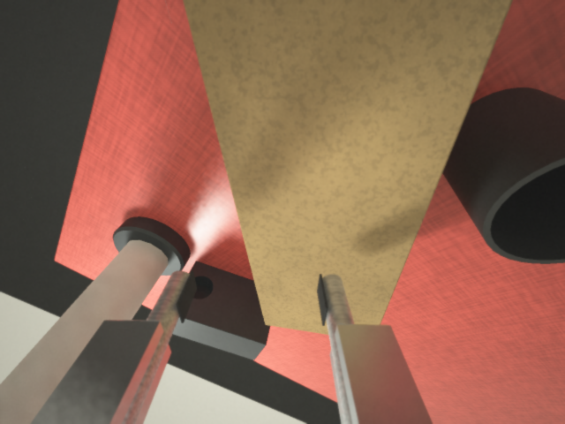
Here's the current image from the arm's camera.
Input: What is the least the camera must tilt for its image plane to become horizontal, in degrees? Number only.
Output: 42
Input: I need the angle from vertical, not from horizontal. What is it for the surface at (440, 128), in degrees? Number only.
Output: 90
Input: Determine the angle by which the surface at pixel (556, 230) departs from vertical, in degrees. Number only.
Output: 0
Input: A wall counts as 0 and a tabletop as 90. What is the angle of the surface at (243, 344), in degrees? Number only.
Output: 90
